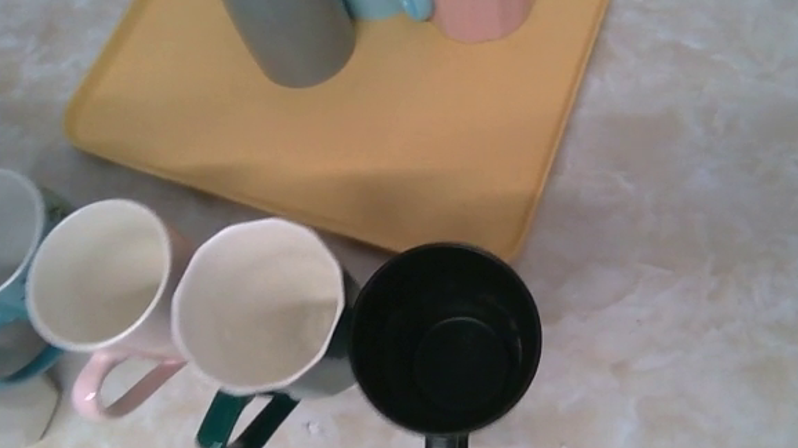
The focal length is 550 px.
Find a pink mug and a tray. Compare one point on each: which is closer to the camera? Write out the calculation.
Pink mug: pixel (105, 276), depth: about 31.8 cm
Tray: pixel (427, 145), depth: about 38.7 cm
Depths: 31.8 < 38.7
Closer: pink mug
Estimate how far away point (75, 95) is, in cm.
43.3
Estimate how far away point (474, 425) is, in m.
0.233
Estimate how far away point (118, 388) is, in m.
0.368
